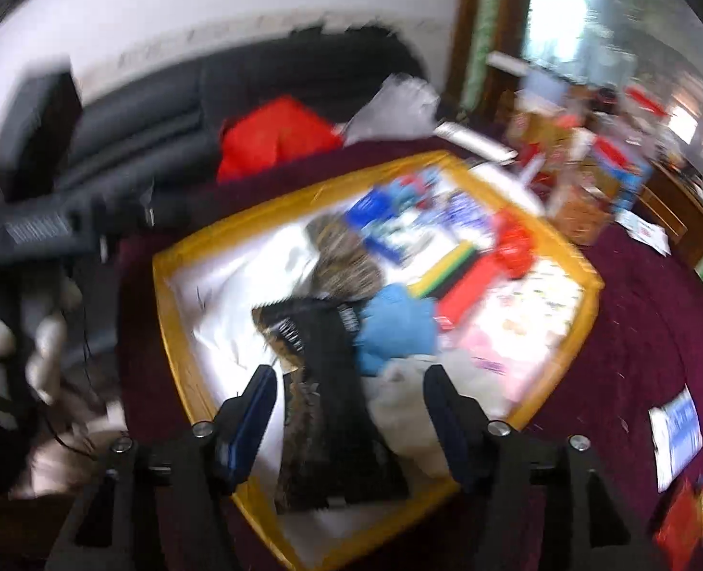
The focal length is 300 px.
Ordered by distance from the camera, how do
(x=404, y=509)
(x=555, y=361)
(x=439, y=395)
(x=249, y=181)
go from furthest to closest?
(x=249, y=181) → (x=555, y=361) → (x=404, y=509) → (x=439, y=395)

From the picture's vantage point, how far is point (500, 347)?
0.175 m

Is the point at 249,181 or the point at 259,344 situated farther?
the point at 249,181

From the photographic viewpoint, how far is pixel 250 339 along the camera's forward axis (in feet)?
0.598

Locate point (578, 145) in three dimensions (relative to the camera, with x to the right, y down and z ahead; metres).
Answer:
(0.307, -0.193, 0.278)

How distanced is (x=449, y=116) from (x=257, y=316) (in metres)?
1.219

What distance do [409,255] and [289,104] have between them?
81.3cm

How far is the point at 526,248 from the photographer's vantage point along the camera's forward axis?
0.227 metres

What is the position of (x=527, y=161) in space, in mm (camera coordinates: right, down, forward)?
(242, -173, 328)

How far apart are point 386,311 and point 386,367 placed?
0.103 ft

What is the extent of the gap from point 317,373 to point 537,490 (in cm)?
17.2

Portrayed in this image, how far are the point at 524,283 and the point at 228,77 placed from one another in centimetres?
108.0

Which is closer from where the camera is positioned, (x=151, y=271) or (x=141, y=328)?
(x=141, y=328)

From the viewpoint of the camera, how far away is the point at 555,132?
276mm

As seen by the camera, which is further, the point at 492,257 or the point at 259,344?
the point at 492,257

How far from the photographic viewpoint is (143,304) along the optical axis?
0.209 m

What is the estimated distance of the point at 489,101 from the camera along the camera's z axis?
1.104 m

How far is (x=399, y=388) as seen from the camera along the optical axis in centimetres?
15.0

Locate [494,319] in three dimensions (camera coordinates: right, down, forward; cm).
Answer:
(10.0, 2.3, 18.9)

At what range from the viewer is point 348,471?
0.408ft

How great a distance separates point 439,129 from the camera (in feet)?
1.362

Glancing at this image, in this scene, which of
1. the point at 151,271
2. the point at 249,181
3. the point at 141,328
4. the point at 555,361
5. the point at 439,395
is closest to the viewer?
the point at 439,395

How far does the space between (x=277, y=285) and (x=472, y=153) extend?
0.359 metres
